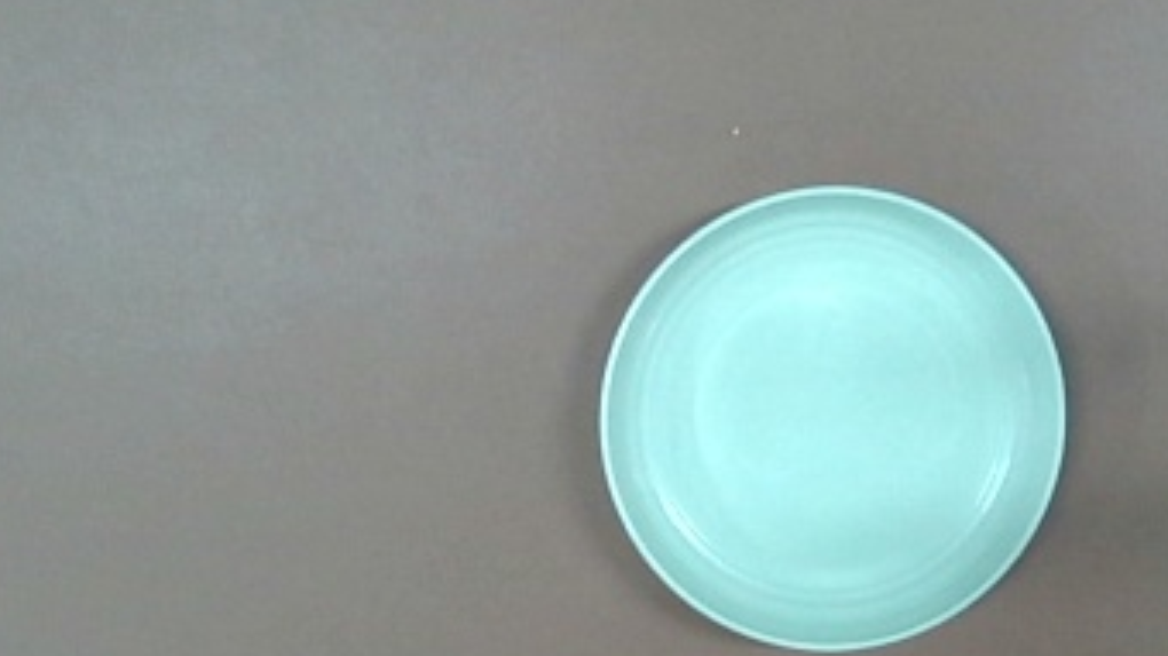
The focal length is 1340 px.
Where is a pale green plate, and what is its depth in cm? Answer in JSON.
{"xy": [833, 396], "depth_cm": 54.1}
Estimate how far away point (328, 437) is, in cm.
54.2
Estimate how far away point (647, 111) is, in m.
0.52
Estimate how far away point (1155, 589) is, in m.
0.55
